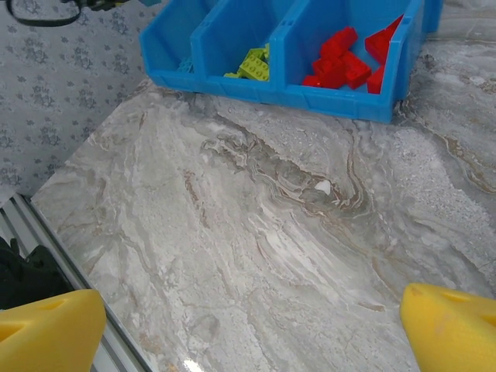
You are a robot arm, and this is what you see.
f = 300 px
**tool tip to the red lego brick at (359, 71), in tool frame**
6.2 inches right, then 1.5 inches up, then 15.2 inches forward.

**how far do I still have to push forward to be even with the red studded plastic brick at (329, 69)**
Around 15.3 inches.

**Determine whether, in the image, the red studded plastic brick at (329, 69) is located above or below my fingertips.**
Above.

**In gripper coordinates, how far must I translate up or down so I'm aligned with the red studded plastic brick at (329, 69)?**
1.6 inches up.

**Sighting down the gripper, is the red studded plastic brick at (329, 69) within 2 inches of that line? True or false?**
False.

